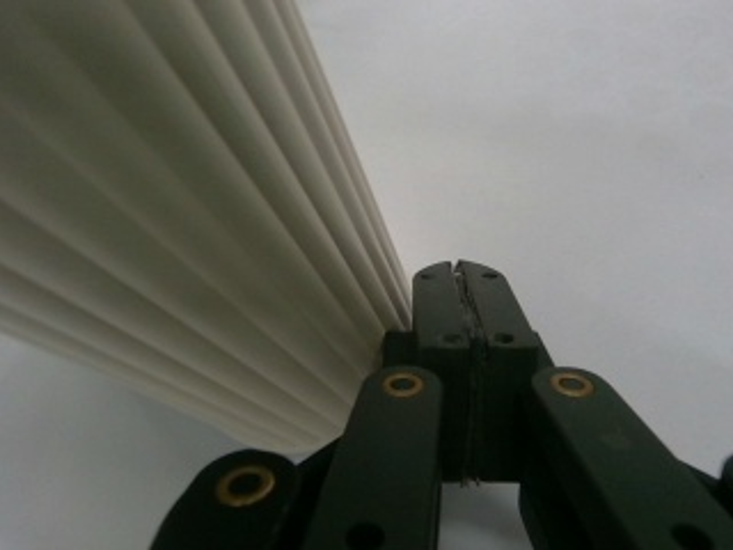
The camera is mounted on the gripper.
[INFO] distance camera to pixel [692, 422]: 9 centimeters.
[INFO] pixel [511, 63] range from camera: 15 centimeters.
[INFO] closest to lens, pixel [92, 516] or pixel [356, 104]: Pixel [92, 516].
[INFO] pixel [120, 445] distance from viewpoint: 12 centimeters.
